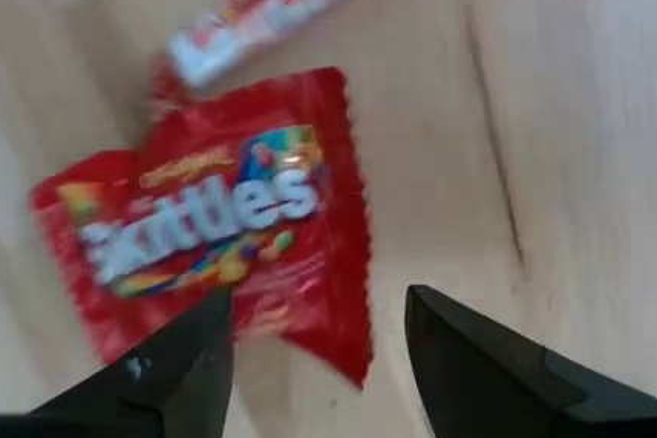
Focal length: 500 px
In the eye-in-hand camera, the up/down gap between the gripper's aim and the red packet @ column 212, row 247 is 1.1 cm up.
The fingertips would come level with the red packet @ column 212, row 247 after a forward move of 1.0 cm.
The red packet @ column 212, row 247 lies to the gripper's left.
